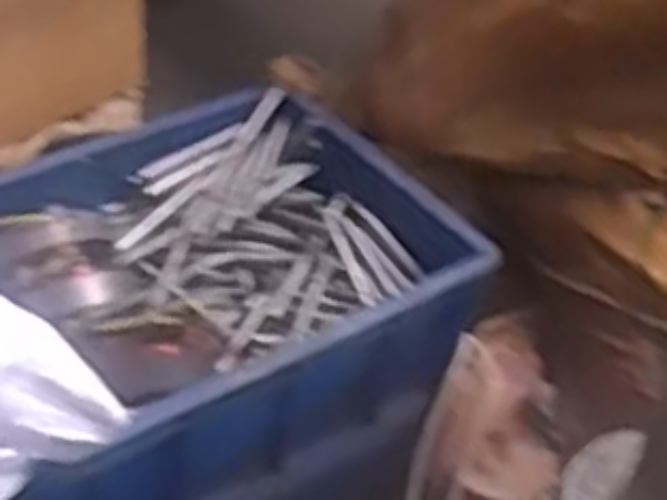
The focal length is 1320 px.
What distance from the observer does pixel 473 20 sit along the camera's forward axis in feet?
3.798

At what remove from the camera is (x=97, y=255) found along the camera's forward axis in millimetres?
1007

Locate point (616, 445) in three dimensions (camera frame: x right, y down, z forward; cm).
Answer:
(14.3, 9.9, 67.3)

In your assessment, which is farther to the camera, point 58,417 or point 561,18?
point 561,18

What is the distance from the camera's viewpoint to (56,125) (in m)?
1.101

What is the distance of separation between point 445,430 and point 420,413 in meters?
0.028

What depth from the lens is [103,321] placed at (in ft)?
3.063

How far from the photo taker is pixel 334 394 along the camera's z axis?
3.330 feet

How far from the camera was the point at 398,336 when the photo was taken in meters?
1.027

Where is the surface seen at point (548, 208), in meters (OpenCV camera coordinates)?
(0.188, -0.036, 1.172)

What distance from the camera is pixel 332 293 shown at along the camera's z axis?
3.567ft

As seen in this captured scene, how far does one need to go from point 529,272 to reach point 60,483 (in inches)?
18.98

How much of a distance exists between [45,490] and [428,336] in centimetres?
33.9

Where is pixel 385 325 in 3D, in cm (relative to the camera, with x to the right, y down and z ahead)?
(4.0, 5.8, 100.6)

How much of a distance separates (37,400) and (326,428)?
13.57 inches

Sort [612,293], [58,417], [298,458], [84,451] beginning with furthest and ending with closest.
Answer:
[612,293] → [298,458] → [84,451] → [58,417]

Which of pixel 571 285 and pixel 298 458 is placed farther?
pixel 571 285

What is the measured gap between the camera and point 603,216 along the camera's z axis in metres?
1.154

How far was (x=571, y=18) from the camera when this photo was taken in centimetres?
110.5

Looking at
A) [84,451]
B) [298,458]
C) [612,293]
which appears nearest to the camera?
[84,451]

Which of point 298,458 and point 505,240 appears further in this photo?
point 505,240

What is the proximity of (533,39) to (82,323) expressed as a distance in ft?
1.508

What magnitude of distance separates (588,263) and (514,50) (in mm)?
195
